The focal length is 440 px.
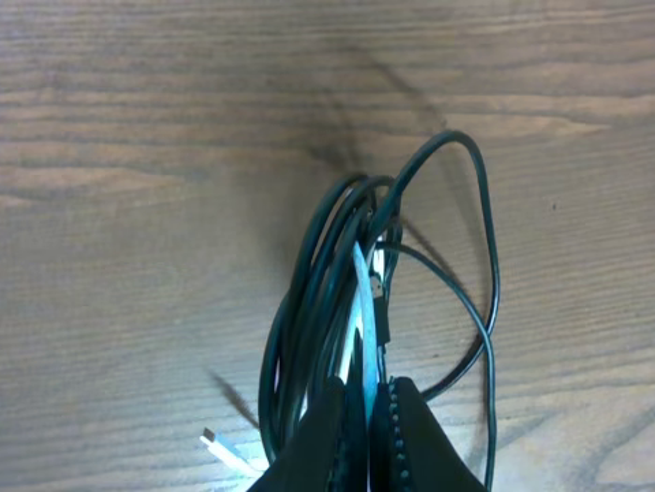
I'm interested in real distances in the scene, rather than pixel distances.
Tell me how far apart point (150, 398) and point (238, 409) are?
5.0 cm

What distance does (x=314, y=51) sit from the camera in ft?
0.955

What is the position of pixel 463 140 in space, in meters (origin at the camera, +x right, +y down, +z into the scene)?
(0.090, -0.070, 0.287)

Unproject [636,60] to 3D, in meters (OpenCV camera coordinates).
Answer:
(0.222, -0.133, 0.296)

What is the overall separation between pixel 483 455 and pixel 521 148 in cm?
20.0

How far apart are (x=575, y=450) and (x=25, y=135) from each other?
39.0 cm

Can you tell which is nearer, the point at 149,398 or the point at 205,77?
the point at 149,398

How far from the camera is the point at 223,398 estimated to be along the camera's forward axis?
10.49 inches

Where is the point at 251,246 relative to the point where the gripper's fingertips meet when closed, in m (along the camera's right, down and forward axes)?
(-0.054, -0.033, 0.182)

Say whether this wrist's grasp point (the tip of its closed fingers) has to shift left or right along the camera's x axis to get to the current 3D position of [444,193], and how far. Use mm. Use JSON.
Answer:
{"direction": "right", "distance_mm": 68}

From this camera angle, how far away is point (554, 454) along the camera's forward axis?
266 millimetres

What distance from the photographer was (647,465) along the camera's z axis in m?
0.266

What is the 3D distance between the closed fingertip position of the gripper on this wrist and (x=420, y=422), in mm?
24

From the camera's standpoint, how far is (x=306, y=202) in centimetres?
28.0

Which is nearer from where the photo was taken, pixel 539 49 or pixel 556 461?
pixel 556 461

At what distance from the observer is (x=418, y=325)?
0.897ft

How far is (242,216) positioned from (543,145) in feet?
0.673

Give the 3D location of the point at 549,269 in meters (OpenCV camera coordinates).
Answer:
(0.146, 0.016, 0.279)

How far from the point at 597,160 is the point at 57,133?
13.66 inches

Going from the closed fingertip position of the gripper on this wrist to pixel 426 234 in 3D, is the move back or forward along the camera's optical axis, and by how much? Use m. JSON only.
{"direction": "forward", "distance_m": 0.185}

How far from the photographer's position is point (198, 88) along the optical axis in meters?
0.287

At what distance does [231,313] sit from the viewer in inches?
10.71

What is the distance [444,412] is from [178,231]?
0.196 meters

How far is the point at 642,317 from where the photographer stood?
0.907 ft
